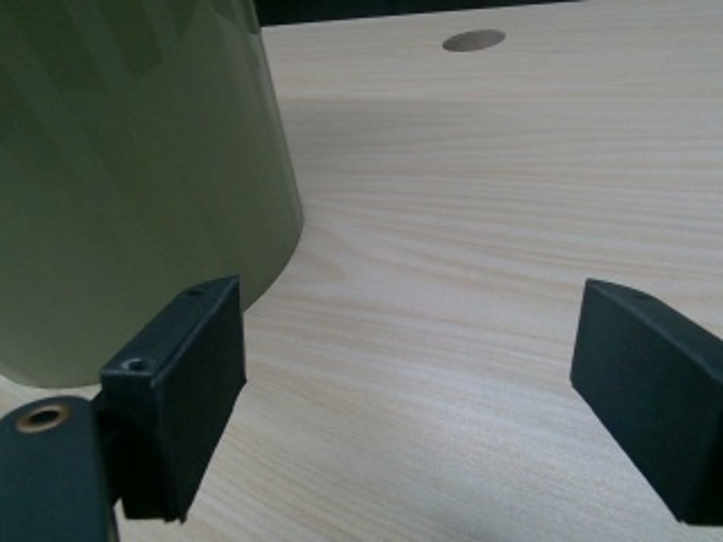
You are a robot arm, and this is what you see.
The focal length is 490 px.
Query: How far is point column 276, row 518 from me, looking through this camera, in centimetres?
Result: 14 centimetres
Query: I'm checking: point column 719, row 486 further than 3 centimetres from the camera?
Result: yep
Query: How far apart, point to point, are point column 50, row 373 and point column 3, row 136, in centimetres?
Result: 10 centimetres
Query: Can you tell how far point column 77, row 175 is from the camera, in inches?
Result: 5 inches
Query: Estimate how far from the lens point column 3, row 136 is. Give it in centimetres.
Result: 13 centimetres
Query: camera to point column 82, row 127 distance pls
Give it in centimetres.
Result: 13 centimetres
